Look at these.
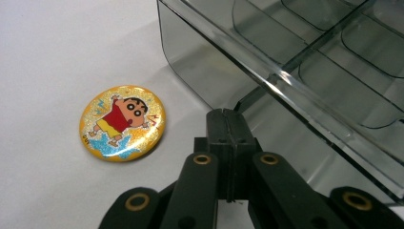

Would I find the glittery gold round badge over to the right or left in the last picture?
Left

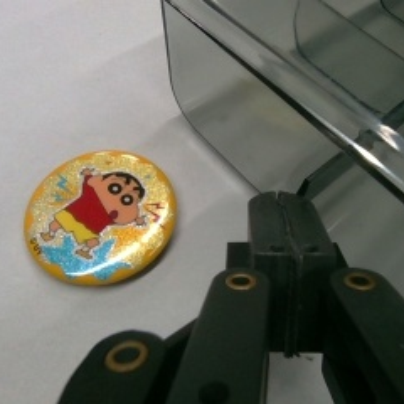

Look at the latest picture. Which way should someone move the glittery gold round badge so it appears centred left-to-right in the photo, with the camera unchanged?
Right

